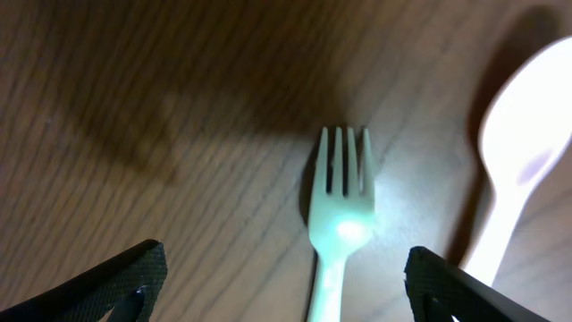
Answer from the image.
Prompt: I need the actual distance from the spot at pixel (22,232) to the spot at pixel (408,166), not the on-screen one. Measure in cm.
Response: About 16.3 cm apart.

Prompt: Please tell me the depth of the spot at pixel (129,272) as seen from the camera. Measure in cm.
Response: Depth: 7.5 cm.

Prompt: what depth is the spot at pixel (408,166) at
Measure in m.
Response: It's about 0.115 m away.

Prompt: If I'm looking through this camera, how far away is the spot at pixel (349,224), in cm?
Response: The spot at pixel (349,224) sits about 10.9 cm away.

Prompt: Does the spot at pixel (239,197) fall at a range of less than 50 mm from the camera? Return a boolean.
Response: false

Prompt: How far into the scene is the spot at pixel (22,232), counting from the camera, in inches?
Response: Somewhere near 4.8 in.

